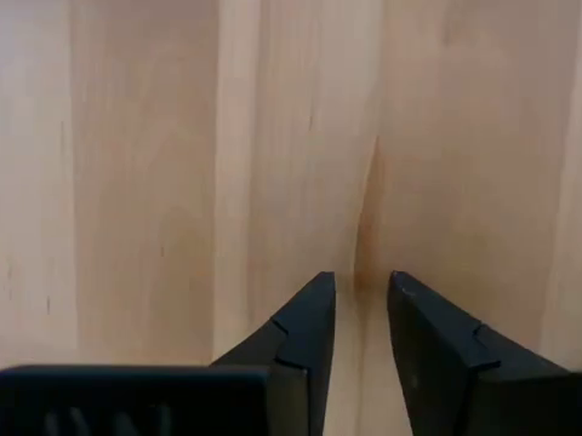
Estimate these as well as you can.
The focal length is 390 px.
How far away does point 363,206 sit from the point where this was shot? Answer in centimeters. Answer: around 10.6 centimeters
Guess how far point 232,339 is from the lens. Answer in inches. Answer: around 4.7 inches
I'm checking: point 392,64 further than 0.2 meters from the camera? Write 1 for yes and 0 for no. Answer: 0
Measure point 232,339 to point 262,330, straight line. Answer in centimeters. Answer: around 5.3 centimeters
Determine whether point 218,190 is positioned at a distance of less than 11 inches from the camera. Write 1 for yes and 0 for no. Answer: 1
